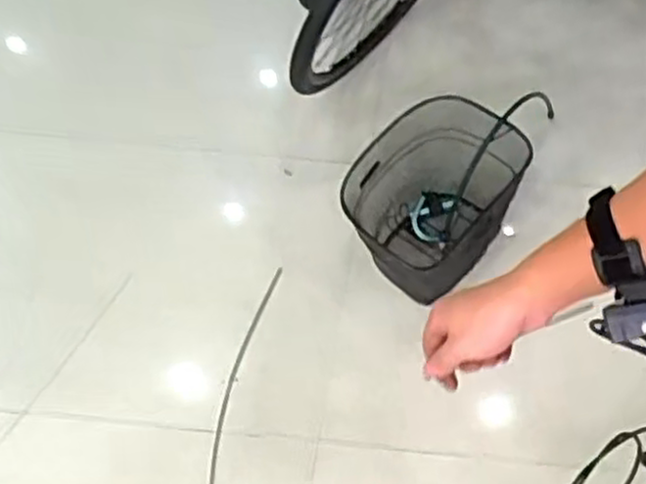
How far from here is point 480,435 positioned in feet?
4.315

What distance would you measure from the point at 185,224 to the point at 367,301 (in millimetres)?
423

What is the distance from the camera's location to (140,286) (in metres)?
1.622

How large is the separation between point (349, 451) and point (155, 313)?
1.739 feet

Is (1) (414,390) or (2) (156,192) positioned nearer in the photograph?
(1) (414,390)

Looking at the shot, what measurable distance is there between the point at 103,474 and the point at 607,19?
1477 mm

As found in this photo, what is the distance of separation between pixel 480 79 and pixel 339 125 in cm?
35.0

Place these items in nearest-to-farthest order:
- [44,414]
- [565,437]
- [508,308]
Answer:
[508,308] < [565,437] < [44,414]

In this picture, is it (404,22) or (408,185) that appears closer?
(408,185)

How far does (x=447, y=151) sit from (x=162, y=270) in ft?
2.090

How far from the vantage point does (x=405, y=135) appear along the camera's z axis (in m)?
1.421

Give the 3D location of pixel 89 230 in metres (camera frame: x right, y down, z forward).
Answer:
(-0.442, -0.020, 1.597)

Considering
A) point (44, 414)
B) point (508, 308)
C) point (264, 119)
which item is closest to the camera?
point (508, 308)

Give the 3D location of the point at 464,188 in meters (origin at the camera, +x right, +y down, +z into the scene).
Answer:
(0.290, -0.109, 1.505)

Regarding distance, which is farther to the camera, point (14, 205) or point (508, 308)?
point (14, 205)

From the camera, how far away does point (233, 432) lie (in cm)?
140.6

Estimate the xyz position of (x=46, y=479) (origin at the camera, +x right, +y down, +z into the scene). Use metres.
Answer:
(-0.471, 0.420, 1.426)

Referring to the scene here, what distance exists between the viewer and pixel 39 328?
1.547m

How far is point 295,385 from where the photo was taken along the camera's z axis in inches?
56.36

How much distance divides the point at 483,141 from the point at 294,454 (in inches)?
26.88

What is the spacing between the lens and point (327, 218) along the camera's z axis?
171.2cm

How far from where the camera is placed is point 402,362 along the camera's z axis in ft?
4.706

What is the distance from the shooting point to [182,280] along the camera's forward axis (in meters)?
1.657
